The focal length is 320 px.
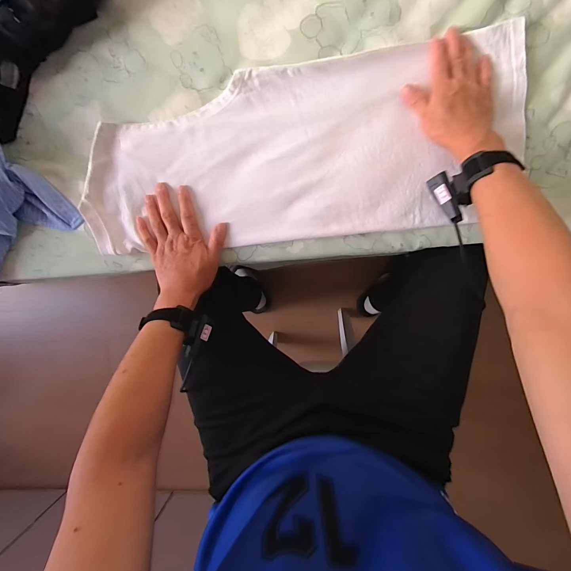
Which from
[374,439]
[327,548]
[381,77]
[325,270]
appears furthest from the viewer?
[325,270]

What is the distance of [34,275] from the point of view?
57.5 centimetres

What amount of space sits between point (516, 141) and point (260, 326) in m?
0.837

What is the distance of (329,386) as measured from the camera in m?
0.557

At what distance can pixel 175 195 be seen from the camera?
0.516 m

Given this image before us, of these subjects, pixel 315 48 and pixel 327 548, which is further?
pixel 315 48

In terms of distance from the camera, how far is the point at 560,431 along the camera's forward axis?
9.75 inches

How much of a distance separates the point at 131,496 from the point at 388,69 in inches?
25.09

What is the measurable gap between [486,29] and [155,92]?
51.6 centimetres

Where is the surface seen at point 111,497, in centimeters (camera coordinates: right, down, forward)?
(-16.1, 19.7, 29.3)

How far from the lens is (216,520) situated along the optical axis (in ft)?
1.446

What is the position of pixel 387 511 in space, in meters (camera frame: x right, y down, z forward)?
(0.104, 0.229, 0.319)

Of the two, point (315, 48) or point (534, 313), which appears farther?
point (315, 48)

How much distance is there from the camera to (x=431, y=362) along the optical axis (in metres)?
0.543

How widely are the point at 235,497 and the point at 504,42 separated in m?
0.751

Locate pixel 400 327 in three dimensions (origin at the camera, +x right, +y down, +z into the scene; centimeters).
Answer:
(20.8, 7.5, 56.8)

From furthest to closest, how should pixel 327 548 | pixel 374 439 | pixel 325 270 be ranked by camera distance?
pixel 325 270 > pixel 374 439 > pixel 327 548

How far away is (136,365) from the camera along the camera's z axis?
0.400m

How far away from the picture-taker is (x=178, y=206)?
20.27 inches

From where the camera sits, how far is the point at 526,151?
18.76 inches

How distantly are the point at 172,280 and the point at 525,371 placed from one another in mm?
459

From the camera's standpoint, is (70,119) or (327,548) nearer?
(327,548)

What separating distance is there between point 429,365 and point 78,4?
80.7cm
